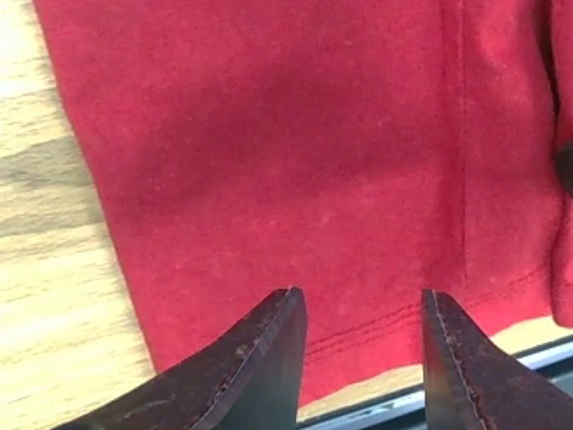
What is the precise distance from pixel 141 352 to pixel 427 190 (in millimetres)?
100

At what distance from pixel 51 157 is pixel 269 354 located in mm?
99

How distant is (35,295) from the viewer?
194 millimetres

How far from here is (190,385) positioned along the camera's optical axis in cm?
9.3

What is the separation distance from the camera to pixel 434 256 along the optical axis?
0.224 meters

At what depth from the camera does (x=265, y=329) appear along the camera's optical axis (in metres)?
0.117

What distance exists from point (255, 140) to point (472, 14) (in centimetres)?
7.0

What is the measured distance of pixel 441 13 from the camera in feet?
0.624

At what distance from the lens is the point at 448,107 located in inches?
7.94

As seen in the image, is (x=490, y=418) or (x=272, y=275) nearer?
(x=490, y=418)

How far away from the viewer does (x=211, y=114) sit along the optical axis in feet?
0.605

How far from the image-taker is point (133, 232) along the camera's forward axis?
0.189 metres

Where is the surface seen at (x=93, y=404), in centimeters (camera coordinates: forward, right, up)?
(21.4, -5.7, -5.7)

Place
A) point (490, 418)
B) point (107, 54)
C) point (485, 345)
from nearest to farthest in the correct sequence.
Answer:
point (490, 418) < point (485, 345) < point (107, 54)

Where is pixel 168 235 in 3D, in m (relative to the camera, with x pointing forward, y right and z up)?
(0.193, -0.032, -0.006)

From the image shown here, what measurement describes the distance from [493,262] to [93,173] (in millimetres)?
129

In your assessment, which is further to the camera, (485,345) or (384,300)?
(384,300)

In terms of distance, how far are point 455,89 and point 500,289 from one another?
7.6 centimetres

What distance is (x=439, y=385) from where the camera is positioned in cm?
9.6

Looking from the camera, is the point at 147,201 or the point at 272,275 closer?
the point at 147,201

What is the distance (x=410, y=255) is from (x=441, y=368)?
12.8 cm

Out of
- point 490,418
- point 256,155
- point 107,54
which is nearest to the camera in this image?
point 490,418

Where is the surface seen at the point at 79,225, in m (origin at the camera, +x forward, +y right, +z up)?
(0.190, -0.054, -0.003)
